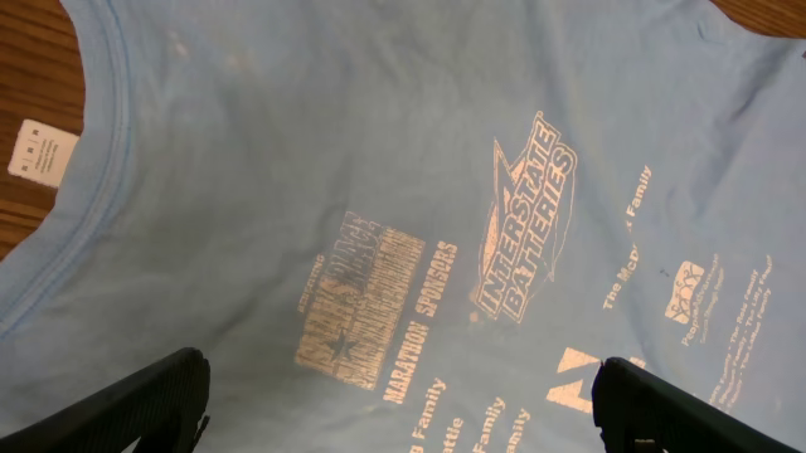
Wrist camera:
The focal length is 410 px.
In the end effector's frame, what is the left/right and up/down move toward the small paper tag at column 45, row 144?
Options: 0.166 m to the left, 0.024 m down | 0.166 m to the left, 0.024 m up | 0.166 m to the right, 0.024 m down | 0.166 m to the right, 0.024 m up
0.166 m to the left, 0.024 m up
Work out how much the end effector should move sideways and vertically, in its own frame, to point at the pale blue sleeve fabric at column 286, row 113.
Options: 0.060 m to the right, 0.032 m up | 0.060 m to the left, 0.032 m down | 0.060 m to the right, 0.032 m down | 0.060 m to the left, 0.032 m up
0.060 m to the left, 0.032 m up
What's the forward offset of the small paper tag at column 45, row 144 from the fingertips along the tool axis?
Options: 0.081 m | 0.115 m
0.115 m
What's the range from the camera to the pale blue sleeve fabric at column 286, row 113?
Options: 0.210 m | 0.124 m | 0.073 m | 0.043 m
0.210 m
